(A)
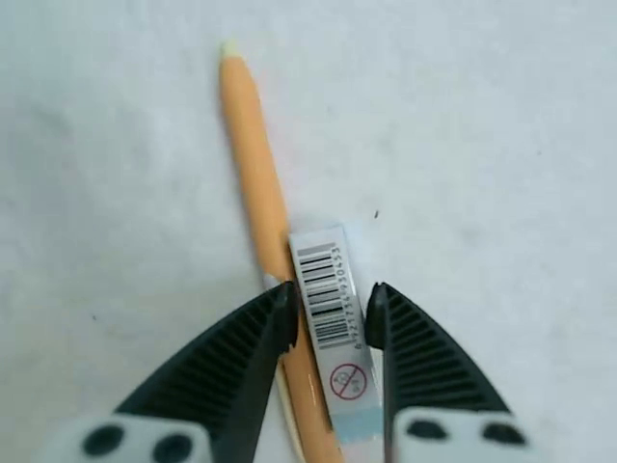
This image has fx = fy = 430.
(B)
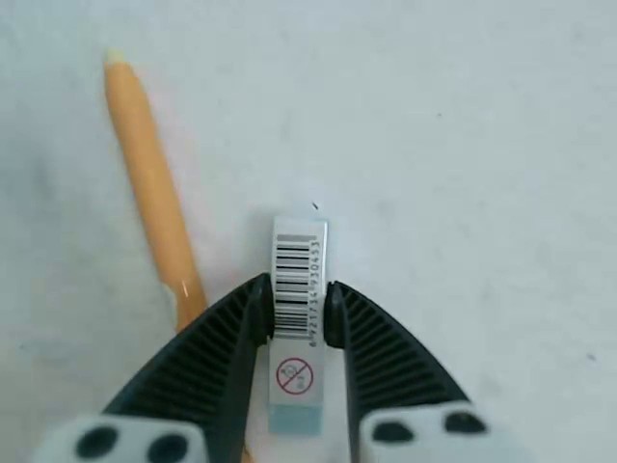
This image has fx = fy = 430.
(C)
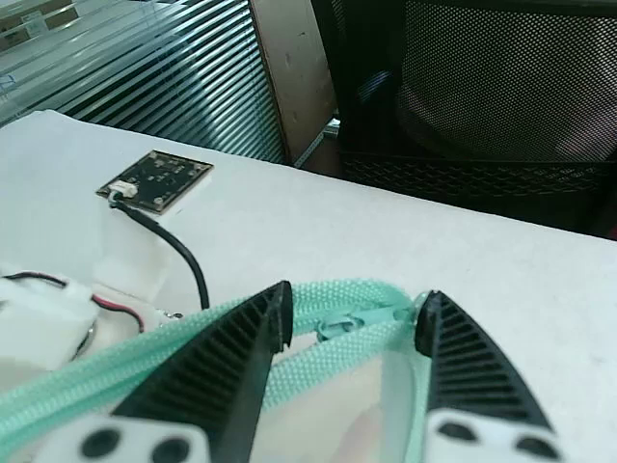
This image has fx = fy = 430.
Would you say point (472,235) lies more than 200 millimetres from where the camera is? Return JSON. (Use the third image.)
{"answer": true}
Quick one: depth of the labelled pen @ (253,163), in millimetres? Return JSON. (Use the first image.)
{"answer_mm": 146}
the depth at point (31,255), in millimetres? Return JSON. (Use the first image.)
{"answer_mm": 157}
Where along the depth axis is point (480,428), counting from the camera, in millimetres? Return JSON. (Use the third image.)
{"answer_mm": 77}
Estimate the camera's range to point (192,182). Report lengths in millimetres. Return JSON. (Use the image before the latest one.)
{"answer_mm": 145}
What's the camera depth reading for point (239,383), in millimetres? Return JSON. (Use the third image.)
{"answer_mm": 91}
